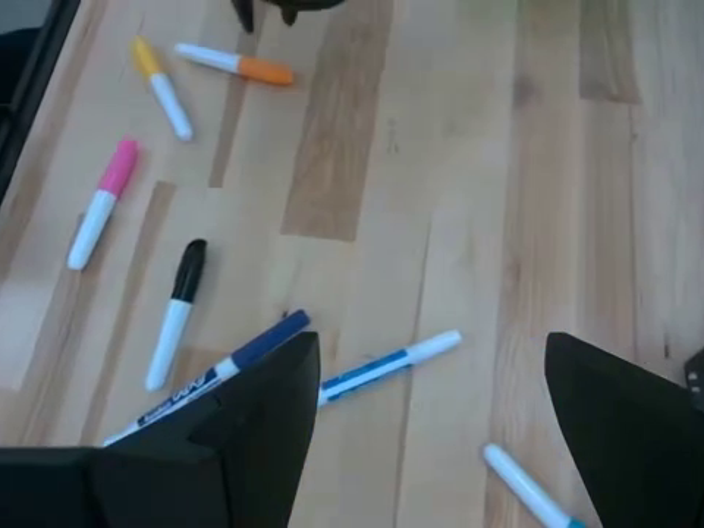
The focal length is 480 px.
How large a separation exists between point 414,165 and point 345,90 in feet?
0.24

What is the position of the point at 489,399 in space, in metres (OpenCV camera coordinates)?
(0.074, 0.073, 0.251)

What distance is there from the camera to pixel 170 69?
33.7cm

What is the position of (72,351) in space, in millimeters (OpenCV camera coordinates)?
(-160, 50, 284)

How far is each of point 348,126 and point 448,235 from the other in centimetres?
9.8

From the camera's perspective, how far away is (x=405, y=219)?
11.27 inches

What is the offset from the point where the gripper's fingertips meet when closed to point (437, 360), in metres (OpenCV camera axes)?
(0.029, 0.034, 0.152)

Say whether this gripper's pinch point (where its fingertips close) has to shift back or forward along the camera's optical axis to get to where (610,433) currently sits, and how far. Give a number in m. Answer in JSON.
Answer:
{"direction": "back", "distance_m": 0.032}

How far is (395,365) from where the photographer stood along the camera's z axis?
253 millimetres

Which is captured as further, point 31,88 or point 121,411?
point 31,88

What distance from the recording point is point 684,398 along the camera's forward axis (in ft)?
0.22

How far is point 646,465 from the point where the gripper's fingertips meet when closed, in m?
0.05

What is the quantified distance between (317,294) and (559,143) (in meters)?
0.18

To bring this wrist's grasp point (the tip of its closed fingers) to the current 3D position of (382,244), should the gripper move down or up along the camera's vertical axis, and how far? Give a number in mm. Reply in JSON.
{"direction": "up", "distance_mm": 31}

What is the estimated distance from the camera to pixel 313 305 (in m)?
0.28

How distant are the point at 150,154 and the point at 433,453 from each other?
0.832ft

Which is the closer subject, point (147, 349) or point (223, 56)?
point (147, 349)

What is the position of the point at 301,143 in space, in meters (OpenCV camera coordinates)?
(-0.032, -0.078, 0.309)

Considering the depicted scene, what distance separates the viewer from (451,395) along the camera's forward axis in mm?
254

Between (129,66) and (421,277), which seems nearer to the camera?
(421,277)

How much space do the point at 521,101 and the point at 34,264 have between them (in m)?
0.32

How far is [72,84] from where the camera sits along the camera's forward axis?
34.1 cm

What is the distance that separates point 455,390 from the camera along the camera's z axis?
254 millimetres

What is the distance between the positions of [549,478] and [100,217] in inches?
11.66

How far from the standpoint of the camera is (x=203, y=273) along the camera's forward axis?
0.951 feet
